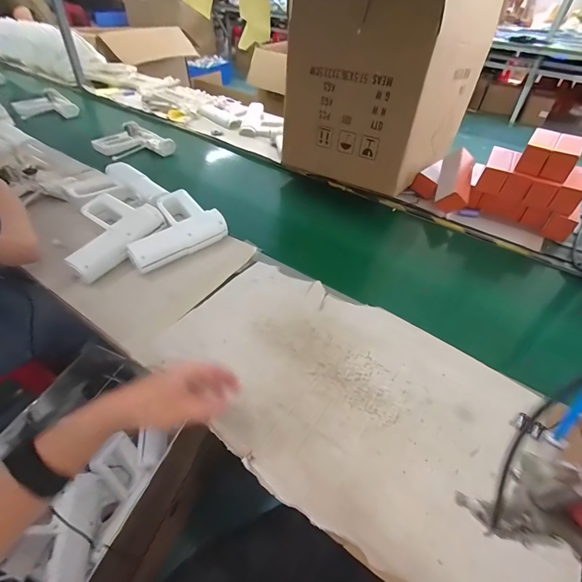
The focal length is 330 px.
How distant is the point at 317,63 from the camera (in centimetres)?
81.1

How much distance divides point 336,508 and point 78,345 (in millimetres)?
1093

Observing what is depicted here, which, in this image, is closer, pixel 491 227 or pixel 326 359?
pixel 326 359

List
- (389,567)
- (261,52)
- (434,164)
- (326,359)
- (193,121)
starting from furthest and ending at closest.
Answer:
1. (261,52)
2. (193,121)
3. (434,164)
4. (326,359)
5. (389,567)

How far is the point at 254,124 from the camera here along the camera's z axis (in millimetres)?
1265

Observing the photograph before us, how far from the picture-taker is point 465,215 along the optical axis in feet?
2.948

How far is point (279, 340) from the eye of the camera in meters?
0.591

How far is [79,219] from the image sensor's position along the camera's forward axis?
0.779 metres

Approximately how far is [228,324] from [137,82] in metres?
1.638

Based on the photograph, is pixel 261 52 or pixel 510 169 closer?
pixel 510 169

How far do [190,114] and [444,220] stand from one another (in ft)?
3.462

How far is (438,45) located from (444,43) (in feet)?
0.096

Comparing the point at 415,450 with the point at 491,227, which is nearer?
the point at 415,450

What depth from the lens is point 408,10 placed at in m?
0.677

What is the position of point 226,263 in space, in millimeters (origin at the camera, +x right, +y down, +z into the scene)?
(-139, -59, 719)

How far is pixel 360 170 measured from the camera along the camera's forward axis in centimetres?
89.6

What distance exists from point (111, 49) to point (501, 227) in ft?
8.113

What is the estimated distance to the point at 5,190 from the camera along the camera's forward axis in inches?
27.77

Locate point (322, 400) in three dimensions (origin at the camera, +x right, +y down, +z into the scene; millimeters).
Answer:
(49, 168, 515)

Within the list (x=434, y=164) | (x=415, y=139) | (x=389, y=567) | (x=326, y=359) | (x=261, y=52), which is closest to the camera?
(x=389, y=567)

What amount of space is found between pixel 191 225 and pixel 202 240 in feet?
0.128

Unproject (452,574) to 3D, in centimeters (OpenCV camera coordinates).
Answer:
(18.1, 31.8, 37.5)

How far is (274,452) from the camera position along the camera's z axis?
461 millimetres
